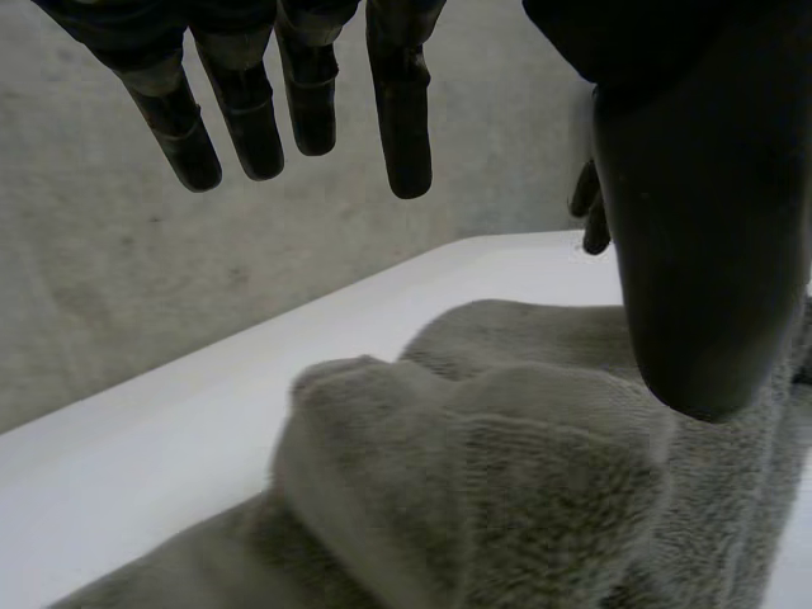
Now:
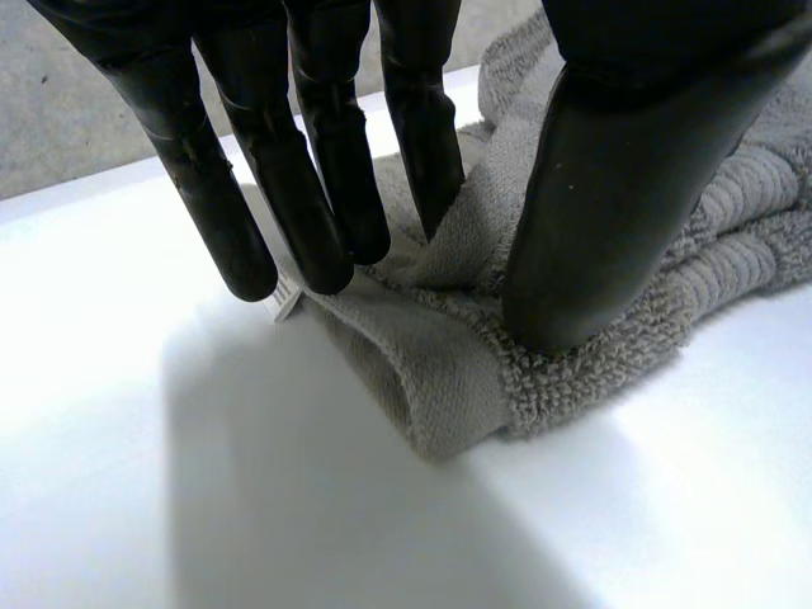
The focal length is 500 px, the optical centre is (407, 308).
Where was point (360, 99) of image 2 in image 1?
[196, 355]
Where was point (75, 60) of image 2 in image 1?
out of view
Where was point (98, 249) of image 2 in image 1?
out of view
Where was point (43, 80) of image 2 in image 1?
out of view
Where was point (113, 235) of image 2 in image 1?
out of view
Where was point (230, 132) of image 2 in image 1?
[35, 418]
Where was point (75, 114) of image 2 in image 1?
out of view
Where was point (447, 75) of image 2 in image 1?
[287, 315]
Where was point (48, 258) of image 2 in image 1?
out of view
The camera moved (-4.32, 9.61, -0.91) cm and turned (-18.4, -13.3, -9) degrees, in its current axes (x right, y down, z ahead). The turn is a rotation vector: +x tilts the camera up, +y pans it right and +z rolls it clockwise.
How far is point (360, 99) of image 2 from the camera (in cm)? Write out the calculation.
Match in image 1: (196, 355)
Lens distortion: small
With the camera's turn undone = (196, 355) rotated by (18.4, 13.3, 9) degrees = (327, 171)
Disparity in y = 171 - 99 = 72 px
Pixels from centre = 171 - 308 = -137 px
Depth = (focal length × move down - pixels from centre × move ahead) / disparity = (500 × 9.61 - (-137) × (-0.91)) / 72 = (4805 - 124.67) / 72 = 4680.33 / 72 = 65.0 cm
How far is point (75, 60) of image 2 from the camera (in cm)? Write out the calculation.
Match in image 1: out of view, so can't triangulate
Depth ≈ 51.1 cm
